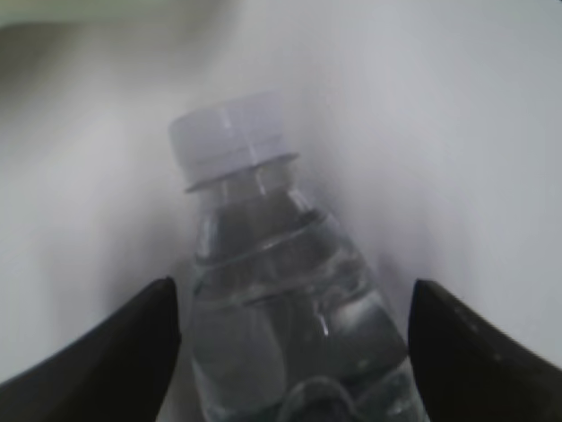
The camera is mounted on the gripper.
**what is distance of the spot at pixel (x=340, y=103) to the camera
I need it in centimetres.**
15.2 centimetres

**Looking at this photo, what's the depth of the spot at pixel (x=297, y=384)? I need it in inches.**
5.3 inches

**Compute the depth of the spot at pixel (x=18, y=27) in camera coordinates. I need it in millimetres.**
135 millimetres

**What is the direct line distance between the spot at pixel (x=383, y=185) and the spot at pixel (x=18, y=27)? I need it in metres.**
0.129 metres

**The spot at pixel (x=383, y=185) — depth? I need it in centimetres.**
15.8 centimetres

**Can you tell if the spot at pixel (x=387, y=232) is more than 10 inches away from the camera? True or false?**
false

